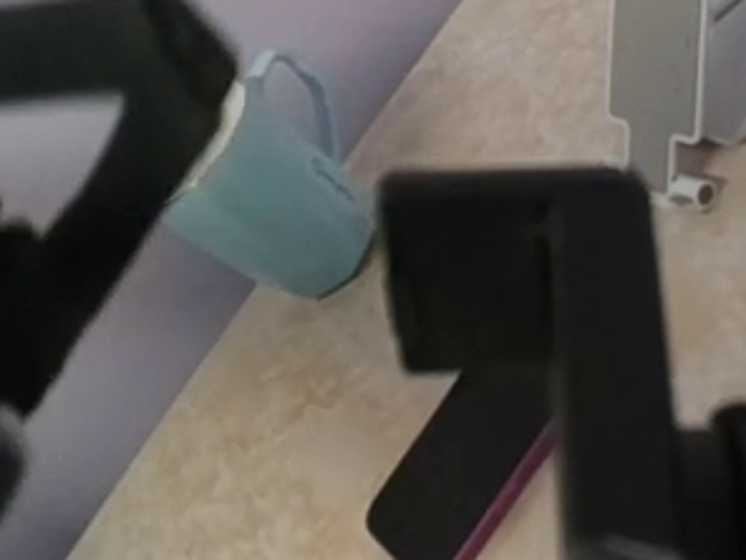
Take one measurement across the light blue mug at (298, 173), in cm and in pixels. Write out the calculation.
Physical size ≈ 10.5 cm
Edge pixels: (245, 276), (332, 111)
Size in the image = sqrt((332 - 245)^2 + (276 - 111)^2) = 187 px
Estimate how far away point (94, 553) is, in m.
0.705
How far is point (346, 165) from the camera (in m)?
0.772
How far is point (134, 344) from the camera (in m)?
0.777
